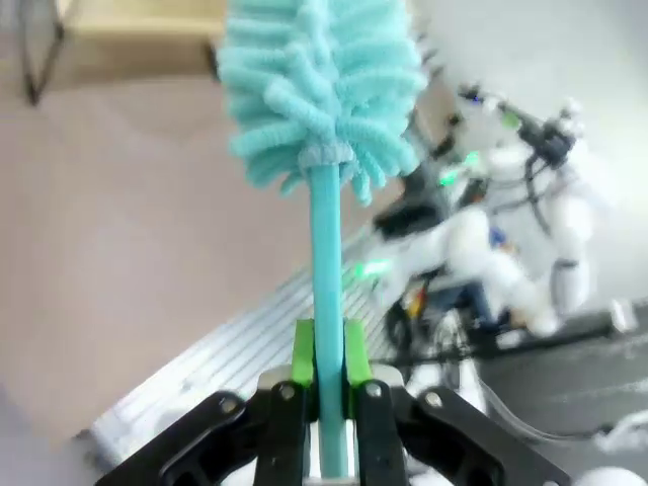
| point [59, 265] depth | 38.3 cm |
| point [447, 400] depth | 9.7 cm |
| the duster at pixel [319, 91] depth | 11.3 cm |
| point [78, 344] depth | 37.9 cm |
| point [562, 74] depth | 268.6 cm |
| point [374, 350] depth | 110.4 cm |
